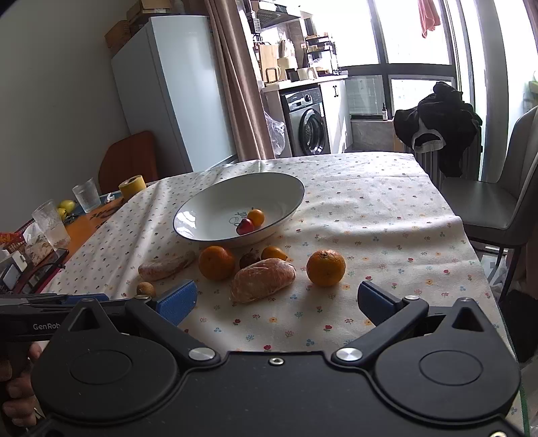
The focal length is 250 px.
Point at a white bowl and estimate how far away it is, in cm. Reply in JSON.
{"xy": [208, 219], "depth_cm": 40.5}
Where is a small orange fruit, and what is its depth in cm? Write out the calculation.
Pixel: (325, 266)
Edges: (306, 268), (345, 268)
Size in the image = 345 − 306 = 39 px
Physical size ≈ 3.9 cm
Depth = focal length × physical size ÷ size in the image = 250 × 3.9 ÷ 39 = 25.0 cm
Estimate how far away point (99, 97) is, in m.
1.06
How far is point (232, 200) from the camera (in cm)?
43.8
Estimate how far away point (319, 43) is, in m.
2.28
